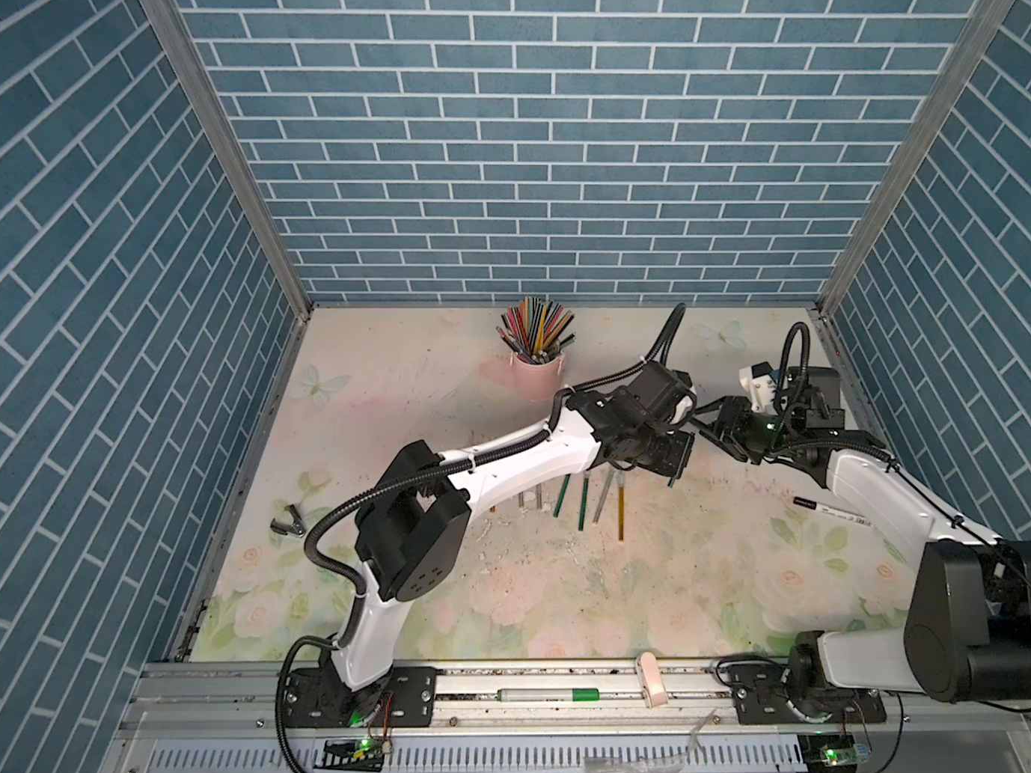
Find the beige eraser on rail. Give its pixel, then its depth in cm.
(658, 694), 73.7 cm
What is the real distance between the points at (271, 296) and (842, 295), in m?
1.239
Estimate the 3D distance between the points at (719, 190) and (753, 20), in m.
0.293
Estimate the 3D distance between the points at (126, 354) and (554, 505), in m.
0.662
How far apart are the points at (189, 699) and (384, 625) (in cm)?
42.4
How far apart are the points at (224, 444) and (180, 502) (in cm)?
13.9
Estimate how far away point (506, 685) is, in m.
0.768
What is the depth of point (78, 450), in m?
0.667
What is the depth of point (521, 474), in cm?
54.6
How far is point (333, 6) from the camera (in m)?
0.809
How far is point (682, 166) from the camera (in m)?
1.006
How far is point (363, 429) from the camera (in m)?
1.046
